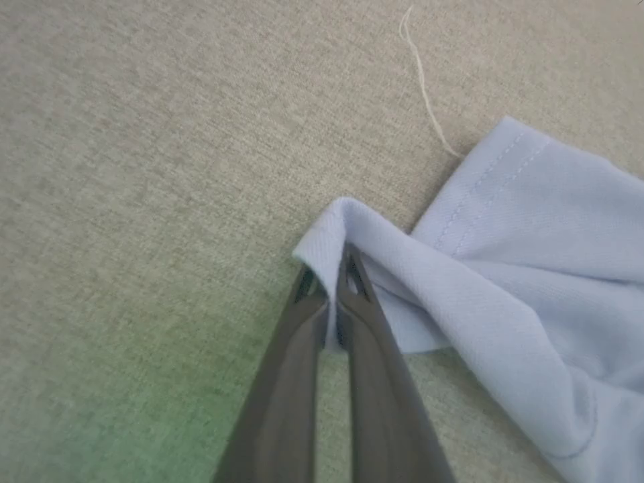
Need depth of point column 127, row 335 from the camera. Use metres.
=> approx. 0.087 metres
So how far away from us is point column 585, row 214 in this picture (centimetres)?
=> approx. 12.7 centimetres
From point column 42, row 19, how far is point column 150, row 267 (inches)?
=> approx. 3.3 inches
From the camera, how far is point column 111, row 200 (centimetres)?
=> approx. 9.1 centimetres
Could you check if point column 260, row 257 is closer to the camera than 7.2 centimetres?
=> no
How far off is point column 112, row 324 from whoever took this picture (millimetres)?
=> approx. 87 millimetres
